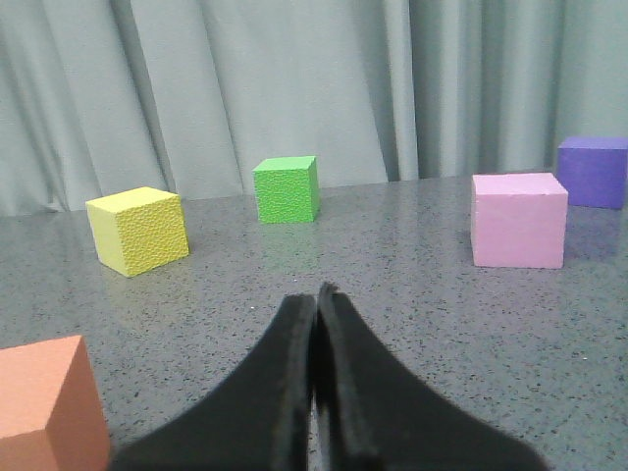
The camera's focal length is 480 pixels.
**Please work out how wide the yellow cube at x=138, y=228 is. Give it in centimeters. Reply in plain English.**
A grasp on the yellow cube at x=138, y=228 requires a jaw opening of about 8.3 cm.

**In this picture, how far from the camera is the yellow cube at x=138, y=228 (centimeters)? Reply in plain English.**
The yellow cube at x=138, y=228 sits 41.5 cm from the camera.

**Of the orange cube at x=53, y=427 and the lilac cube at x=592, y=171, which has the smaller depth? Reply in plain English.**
Of the orange cube at x=53, y=427 and the lilac cube at x=592, y=171, the camera is closer to the orange cube.

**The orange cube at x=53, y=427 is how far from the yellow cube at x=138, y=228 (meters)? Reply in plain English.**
The orange cube at x=53, y=427 lies at a distance from the yellow cube at x=138, y=228 of about 0.266 m.

